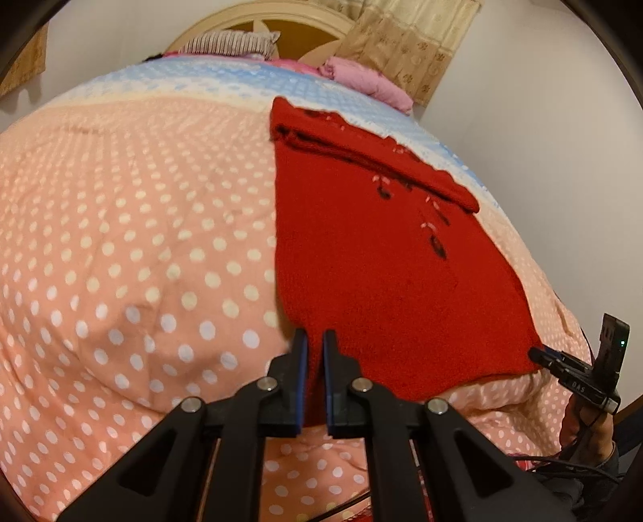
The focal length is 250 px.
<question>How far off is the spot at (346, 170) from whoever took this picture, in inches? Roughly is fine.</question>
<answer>11 in</answer>
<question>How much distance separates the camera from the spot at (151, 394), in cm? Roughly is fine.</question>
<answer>11 cm</answer>
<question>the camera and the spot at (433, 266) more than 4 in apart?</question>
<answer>Yes</answer>
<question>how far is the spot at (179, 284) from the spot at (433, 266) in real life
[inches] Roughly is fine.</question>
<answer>8 in</answer>
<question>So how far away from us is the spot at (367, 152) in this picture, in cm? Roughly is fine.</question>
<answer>30 cm</answer>
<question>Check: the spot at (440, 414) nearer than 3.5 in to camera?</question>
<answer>Yes</answer>
